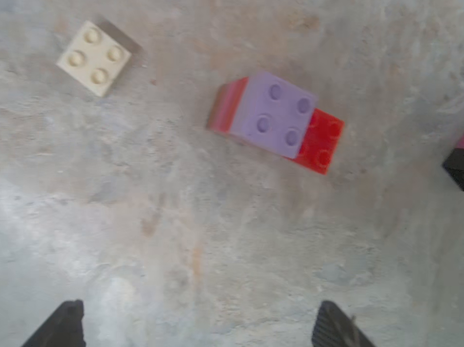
Query: how wide would u say the cream square brick at 95,59 is
Result: 3.3 centimetres
Query: 7 centimetres wide hole, the lilac square lego brick at 276,106 pass or not
Result: yes
Query: How far away from the viewer does the lilac square lego brick at 276,106 sit?
Result: 16.1 centimetres
